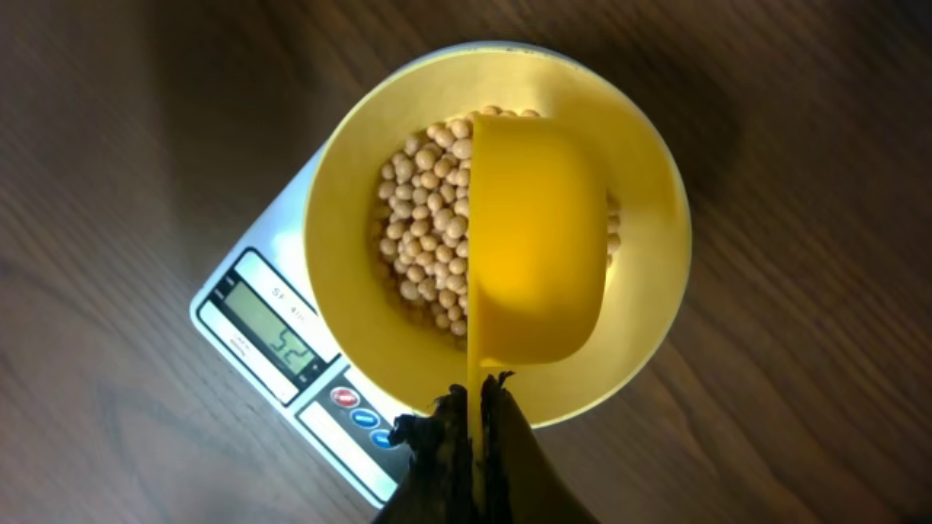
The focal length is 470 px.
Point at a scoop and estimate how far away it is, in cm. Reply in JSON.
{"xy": [548, 256], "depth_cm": 9.9}
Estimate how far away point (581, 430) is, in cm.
23.9
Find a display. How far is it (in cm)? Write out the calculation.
Pixel: (293, 351)
Endpoints: (231, 291), (304, 364)
Size in pixels = √((304 − 231)² + (364 − 291)²) = 103 px
Actual size ≈ 5.1 cm
Distance from the camera = focal length × actual size ÷ size in pixels = 470 × 5.1 ÷ 103 = 23.3 cm
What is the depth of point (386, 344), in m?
0.17
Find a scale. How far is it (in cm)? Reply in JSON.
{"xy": [254, 306], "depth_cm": 23.0}
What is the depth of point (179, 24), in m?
0.23
